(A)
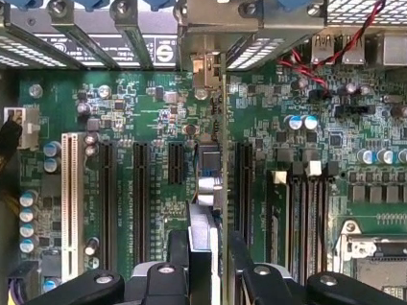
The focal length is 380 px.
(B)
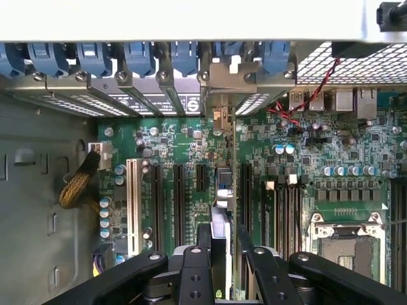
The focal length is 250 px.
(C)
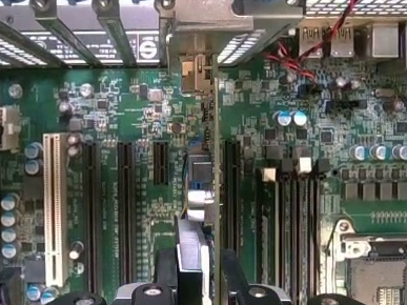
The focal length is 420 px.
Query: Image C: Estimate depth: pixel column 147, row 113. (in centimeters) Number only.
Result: 24.1
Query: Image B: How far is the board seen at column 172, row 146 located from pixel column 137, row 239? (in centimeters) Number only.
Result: 8.8
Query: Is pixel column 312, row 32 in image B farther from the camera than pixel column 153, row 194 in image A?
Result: No.
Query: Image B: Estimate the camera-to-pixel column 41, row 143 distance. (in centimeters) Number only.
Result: 16.2
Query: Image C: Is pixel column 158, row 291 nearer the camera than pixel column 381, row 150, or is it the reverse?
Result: pixel column 158, row 291
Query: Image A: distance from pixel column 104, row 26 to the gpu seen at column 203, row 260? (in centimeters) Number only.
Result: 8.6
